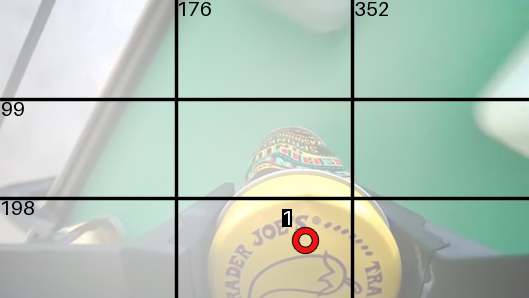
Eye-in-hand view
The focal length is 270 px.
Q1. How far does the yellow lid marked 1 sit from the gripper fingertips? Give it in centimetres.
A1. 4.7 cm.

